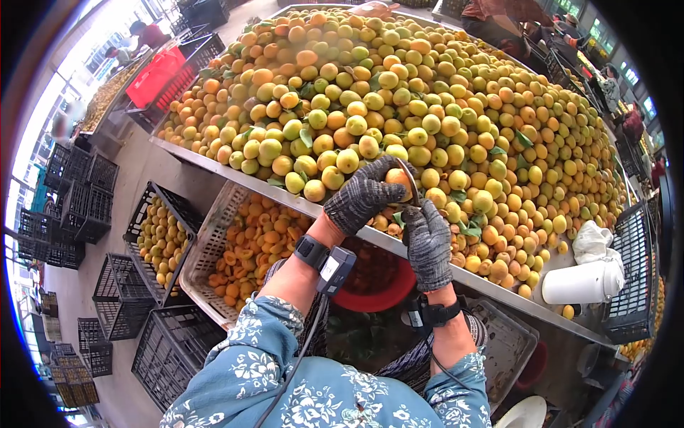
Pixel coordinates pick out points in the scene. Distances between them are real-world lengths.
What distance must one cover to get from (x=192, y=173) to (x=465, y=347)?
129.3cm

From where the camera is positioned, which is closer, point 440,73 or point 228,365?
point 228,365

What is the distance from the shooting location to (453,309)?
270 mm

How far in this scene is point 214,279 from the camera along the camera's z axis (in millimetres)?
706

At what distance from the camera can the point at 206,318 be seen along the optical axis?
0.781 metres

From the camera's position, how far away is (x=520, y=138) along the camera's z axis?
15.41 inches

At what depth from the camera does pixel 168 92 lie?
20.95 inches

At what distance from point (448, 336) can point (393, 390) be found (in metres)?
0.121

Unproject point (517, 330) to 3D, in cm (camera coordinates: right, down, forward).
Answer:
(57.4, 33.7, 47.8)

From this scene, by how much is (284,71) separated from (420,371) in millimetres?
758

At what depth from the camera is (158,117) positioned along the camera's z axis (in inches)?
21.40

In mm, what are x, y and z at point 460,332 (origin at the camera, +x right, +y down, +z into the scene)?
(182, 160, 269)

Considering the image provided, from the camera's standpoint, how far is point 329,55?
1.463 ft

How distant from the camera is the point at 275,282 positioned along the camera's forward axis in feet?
1.024

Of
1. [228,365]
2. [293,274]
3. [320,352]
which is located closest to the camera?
[228,365]

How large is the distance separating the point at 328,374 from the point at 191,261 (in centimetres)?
59.8

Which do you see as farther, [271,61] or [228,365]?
[271,61]

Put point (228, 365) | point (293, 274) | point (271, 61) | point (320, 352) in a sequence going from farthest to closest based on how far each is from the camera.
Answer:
point (271, 61) > point (320, 352) > point (293, 274) > point (228, 365)

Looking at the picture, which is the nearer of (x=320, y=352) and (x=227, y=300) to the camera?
(x=320, y=352)

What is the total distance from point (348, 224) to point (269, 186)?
211 mm

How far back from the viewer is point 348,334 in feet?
2.502

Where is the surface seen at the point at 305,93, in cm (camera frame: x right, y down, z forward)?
(-8.4, -31.9, 44.6)

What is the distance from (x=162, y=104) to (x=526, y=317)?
1482mm
